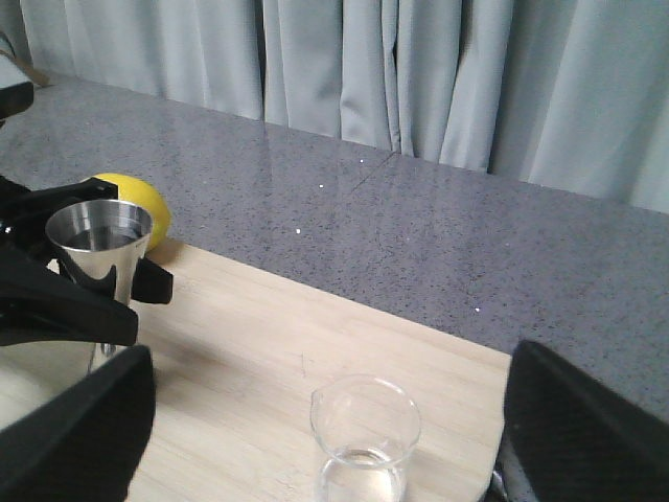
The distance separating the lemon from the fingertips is 319 mm.
